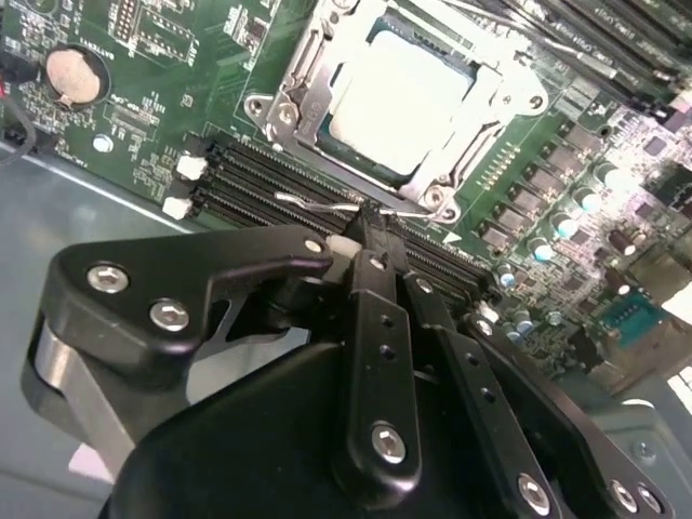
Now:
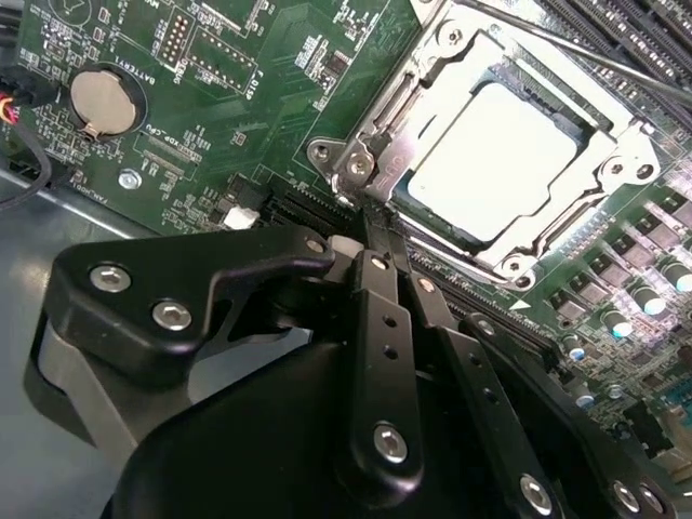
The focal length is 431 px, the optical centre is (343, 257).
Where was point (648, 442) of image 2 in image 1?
[585, 362]
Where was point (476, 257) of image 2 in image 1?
[400, 192]
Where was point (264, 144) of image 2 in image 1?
[208, 104]
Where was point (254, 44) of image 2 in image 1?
[189, 18]
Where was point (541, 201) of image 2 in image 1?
[447, 135]
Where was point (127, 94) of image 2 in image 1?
[90, 68]
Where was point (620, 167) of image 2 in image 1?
[509, 98]
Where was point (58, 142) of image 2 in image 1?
[43, 115]
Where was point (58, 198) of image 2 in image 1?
[46, 163]
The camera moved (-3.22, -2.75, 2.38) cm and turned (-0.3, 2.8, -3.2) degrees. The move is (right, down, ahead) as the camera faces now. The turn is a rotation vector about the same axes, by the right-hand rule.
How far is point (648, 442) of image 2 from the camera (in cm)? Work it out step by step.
Match in image 1: (585, 362)
Lens distortion: small
Without the rotation = (585, 362) rotated by (0.3, -2.8, 3.2) degrees = (552, 369)
Disparity in x = 552 - 648 = -96 px
Pixels from centre = 552 - 343 = 209 px
Depth = (focal length * move right - pixels from centre * move ahead) / disparity = (431 * (-3.22) - 209 * 2.38) / (-96) = (-1387.82 - 497.42) / (-96) = -1885.24 / (-96) = 19.6 cm
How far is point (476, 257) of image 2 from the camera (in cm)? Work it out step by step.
Match in image 1: (400, 192)
Lens distortion: small
Without the rotation = (400, 192) rotated by (0.3, -2.8, 3.2) degrees = (382, 193)
Disparity in x = 382 - 476 = -94 px
Pixels from centre = 382 - 343 = 39 px
Depth = (focal length * move right - pixels from centre * move ahead) / disparity = (431 * (-3.22) - 39 * 2.38) / (-94) = (-1387.82 - 92.82) / (-94) = -1480.64 / (-94) = 15.8 cm
